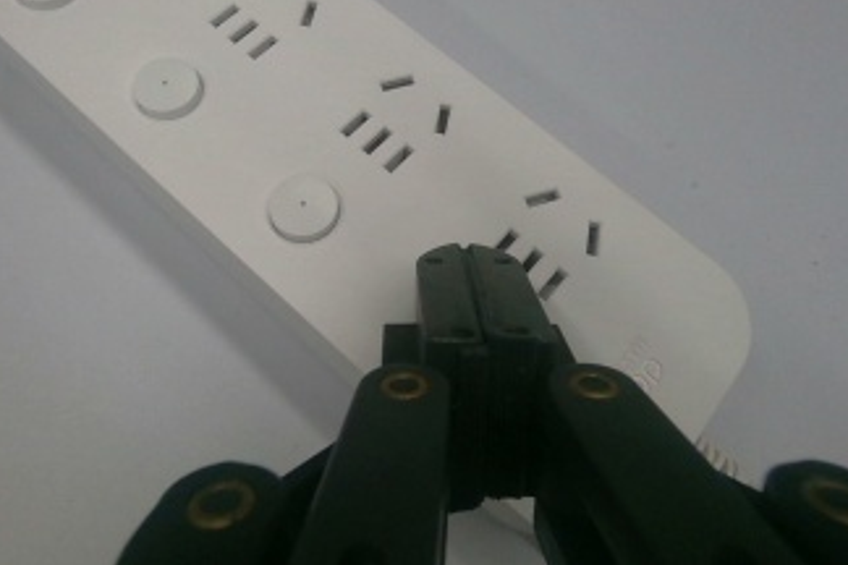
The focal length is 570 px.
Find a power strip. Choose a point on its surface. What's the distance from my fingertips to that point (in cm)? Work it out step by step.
Where the fingertips would meet: at (444, 291), depth: about 11.2 cm
Power strip: at (325, 147), depth: about 12.0 cm
Forward = object depth - fingertip depth = 12.0 - 11.2 = 0.8 cm
Right of the fingertips: about -2.4 cm
Down from the fingertips: about -3.0 cm
Distance = sqrt(forward^2 + right^2 + down^2) = sqrt(0.8^2 + (-2.4)^2 + (-3.0)^2) = 3.9 cm
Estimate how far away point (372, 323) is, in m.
0.11
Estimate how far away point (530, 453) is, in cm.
7.6
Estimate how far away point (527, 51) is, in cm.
17.1
